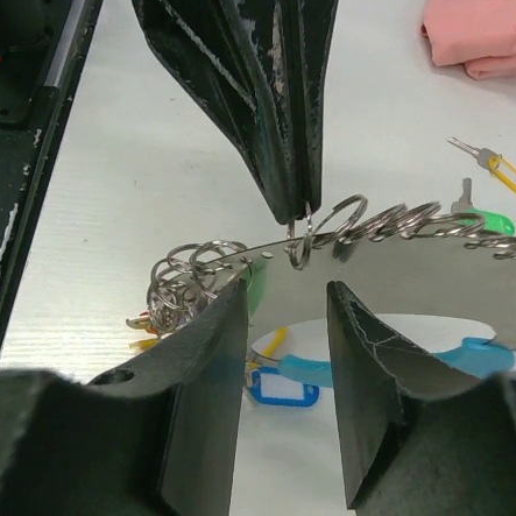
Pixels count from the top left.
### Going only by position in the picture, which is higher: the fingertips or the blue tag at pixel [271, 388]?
The fingertips are higher in the picture.

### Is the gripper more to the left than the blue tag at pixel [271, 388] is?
No

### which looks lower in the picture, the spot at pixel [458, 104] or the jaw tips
In the picture, the jaw tips appear lower than the spot at pixel [458, 104].

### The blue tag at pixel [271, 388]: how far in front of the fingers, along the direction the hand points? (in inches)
Looking down the gripper's axis, the fingertips are behind the blue tag at pixel [271, 388] by 0.9 inches.

